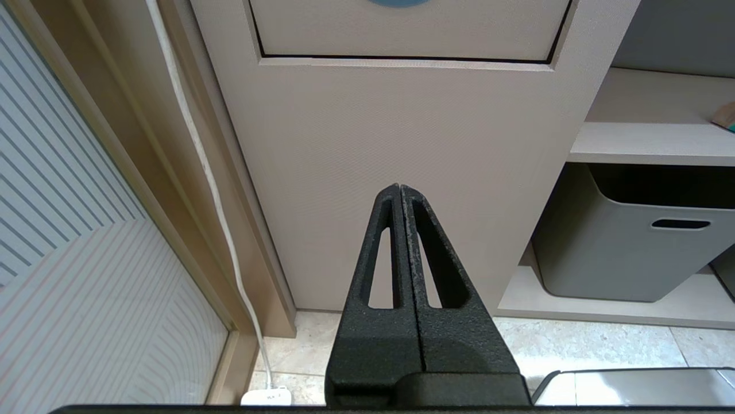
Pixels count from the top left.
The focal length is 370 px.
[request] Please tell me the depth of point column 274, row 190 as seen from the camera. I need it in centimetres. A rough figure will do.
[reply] 53
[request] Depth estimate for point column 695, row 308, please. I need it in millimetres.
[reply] 753
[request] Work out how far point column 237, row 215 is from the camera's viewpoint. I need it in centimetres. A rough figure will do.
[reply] 51
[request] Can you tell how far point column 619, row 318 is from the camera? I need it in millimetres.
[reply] 761
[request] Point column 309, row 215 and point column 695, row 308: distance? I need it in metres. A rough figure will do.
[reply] 0.80
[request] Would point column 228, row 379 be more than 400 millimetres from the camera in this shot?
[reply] yep
